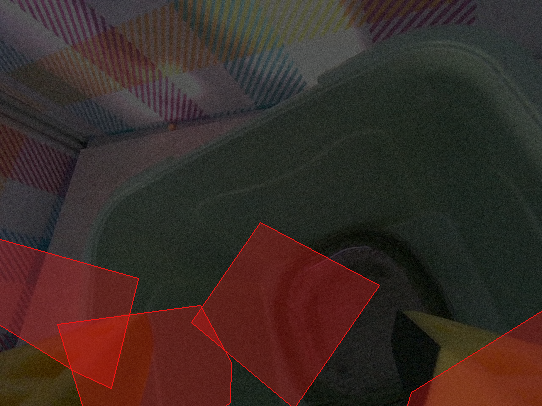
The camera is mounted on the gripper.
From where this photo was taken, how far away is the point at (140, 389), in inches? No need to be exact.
approx. 3 inches
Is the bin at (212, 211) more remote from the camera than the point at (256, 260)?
no
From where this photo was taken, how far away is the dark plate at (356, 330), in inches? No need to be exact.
approx. 11 inches
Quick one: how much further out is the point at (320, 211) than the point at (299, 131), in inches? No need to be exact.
approx. 3 inches
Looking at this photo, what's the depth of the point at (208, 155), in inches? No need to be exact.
approx. 8 inches
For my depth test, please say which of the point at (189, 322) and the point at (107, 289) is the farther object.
the point at (189, 322)
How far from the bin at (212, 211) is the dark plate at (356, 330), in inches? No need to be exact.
approx. 6 inches
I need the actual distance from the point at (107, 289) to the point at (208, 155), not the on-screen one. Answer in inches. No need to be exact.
approx. 4 inches
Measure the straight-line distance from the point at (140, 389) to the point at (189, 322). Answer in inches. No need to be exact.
approx. 7 inches
